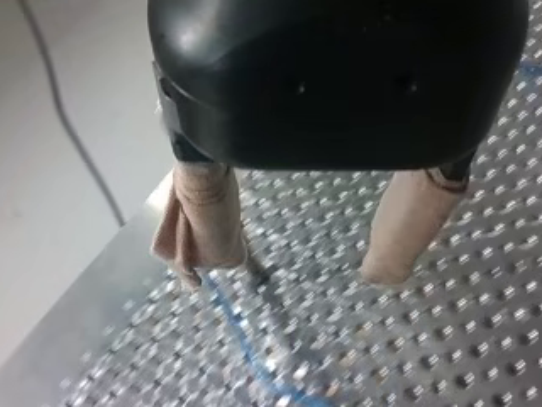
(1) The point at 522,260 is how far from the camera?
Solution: Its depth is about 12.1 inches.
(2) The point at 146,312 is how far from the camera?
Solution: Its depth is about 13.2 inches.
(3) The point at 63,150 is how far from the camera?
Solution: Its depth is about 18.0 inches.
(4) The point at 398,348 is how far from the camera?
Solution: Its depth is about 11.4 inches.
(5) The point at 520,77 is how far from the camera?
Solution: Its depth is about 15.7 inches.
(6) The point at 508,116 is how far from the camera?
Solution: Its depth is about 14.9 inches.
